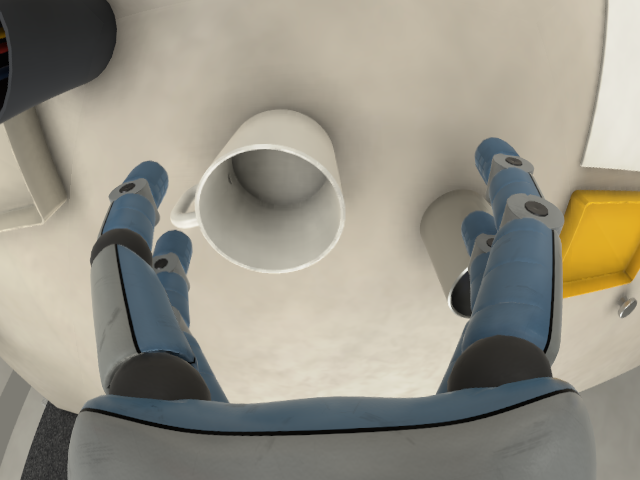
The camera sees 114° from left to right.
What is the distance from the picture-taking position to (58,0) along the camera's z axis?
120 millimetres

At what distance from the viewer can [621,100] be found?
210 mm

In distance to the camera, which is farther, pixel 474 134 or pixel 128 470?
pixel 474 134

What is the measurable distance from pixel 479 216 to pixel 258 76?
0.192m

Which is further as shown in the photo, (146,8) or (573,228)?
(573,228)

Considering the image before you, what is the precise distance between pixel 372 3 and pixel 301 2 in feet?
0.173

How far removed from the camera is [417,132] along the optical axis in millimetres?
256

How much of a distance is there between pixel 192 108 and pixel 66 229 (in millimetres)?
239

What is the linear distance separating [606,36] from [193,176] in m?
0.430

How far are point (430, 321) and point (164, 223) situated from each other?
13.98 inches

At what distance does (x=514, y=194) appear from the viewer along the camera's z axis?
79 millimetres

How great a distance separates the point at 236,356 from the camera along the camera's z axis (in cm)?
45.8

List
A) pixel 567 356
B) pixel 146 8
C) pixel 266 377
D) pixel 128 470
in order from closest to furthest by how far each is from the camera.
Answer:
pixel 128 470
pixel 146 8
pixel 266 377
pixel 567 356

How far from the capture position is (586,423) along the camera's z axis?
0.089ft

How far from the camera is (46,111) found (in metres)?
0.221

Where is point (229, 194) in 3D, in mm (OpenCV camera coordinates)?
(-74, -37, 253)

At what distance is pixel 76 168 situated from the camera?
0.864 ft

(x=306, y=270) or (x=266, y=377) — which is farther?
(x=266, y=377)

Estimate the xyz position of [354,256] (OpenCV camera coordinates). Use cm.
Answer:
(3.7, 1.8, 33.8)

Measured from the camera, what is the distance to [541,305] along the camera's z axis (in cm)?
4.7

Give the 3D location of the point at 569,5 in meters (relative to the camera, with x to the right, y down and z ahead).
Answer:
(0.224, -0.210, 0.169)

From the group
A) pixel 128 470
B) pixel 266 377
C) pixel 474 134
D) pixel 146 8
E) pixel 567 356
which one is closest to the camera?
pixel 128 470

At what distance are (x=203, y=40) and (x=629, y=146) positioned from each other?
0.459 m
